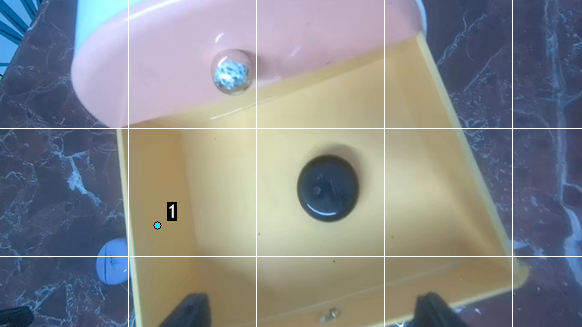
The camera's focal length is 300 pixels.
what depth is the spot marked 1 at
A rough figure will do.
9 inches
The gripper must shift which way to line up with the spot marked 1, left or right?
Left
